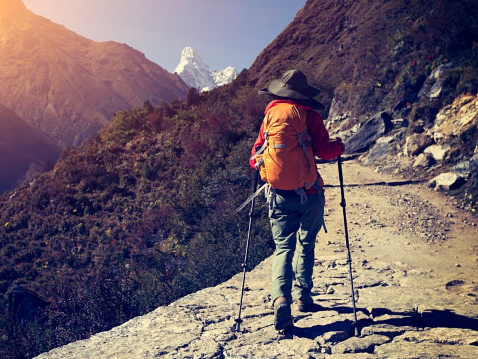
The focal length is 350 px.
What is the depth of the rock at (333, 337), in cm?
311.1
